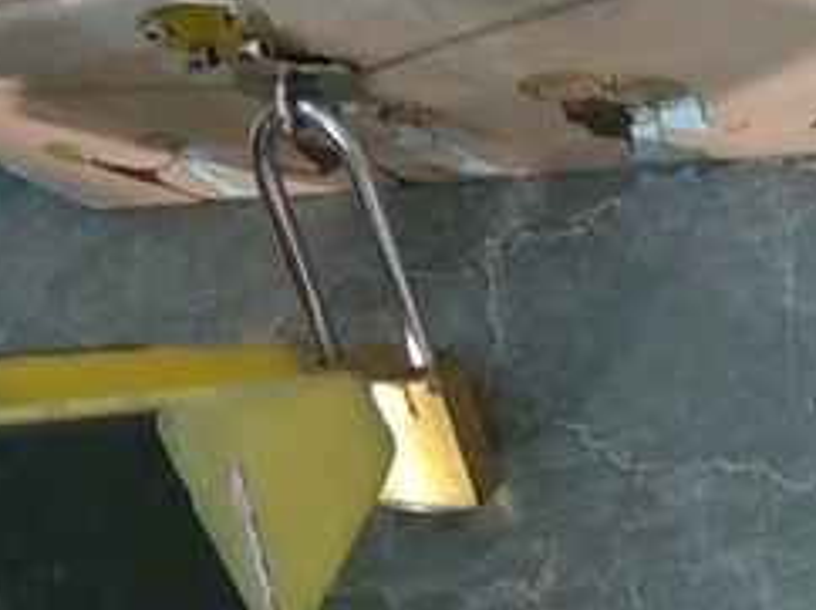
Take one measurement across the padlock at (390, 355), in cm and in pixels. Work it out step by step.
True span ≈ 7.5 cm
Edge pixels: (276, 95), (459, 511)
Span in pixels = sqrt((459 - 276)^2 + (511 - 95)^2) = 454 px
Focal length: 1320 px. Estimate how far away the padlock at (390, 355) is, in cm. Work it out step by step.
Depth = focal length * true span / span in pixels = 1320 * 7.5 / 454 = 21.8 cm
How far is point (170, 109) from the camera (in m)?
0.233
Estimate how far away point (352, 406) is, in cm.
18.7
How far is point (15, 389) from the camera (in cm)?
22.5
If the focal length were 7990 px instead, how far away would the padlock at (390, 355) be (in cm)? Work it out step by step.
Depth = focal length * true span / span in pixels = 7990 * 7.5 / 454 = 132.0 cm
